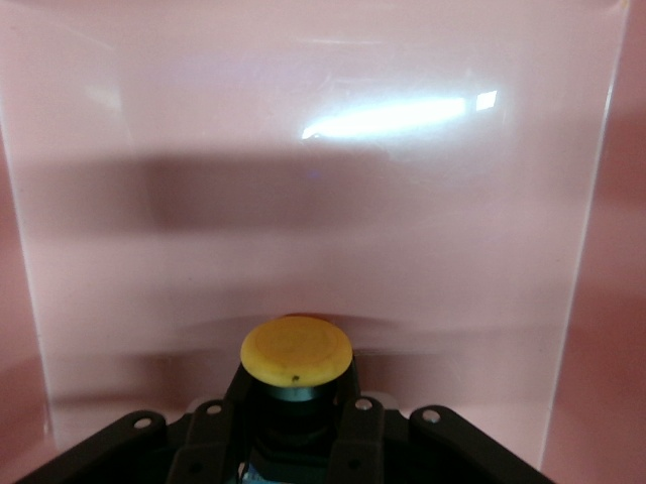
[request] How far into the scene is the spot at <289, 237>, counting from the camera? [cm]
[reply] 14.8cm
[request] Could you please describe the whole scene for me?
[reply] The camera looks down into a pink container with a smooth, glossy bottom that reflects a bright white light. At the lower edge, a black gripper is visible with a round yellow piece between its arms. Apart from that, the container looks empty.
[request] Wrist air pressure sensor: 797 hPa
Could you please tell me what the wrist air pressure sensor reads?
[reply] 797 hPa
[request] The orange cap at <296, 353> — depth? [cm]
[reply] 13.1cm
[request] Work out how far the spot at <377, 79> is from the camera's viewpoint. [cm]
[reply] 13.5cm
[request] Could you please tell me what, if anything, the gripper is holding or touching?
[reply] Nothing that can be clearly seen; the round yellow piece may be its suction cup.
[request] Give me the range from the camera to the spot at <274, 258>. [cm]
[reply] 15.0cm
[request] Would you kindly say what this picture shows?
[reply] It shows a black gripper with a round yellow piece at its centre, above the shiny floor of an empty-looking pink bin.
